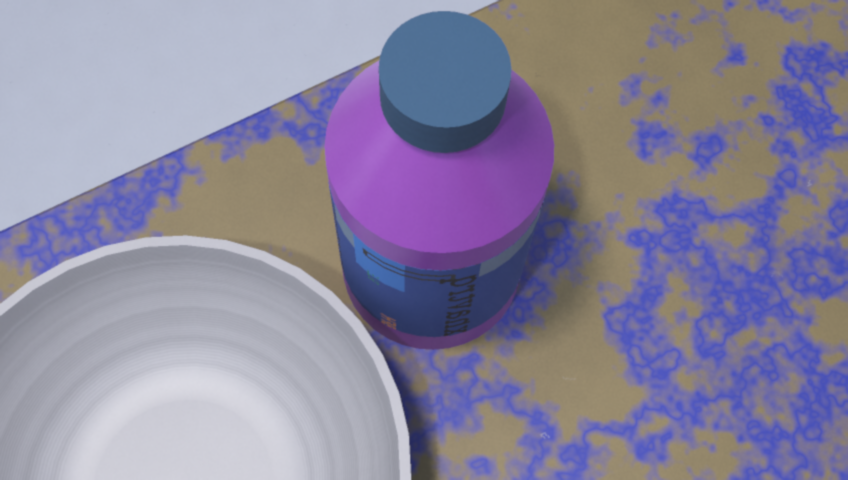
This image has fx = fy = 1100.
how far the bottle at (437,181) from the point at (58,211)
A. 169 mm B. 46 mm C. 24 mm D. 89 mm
A. 169 mm
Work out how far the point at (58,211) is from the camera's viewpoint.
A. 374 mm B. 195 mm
A. 374 mm
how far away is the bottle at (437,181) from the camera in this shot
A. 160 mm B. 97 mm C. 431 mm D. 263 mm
D. 263 mm
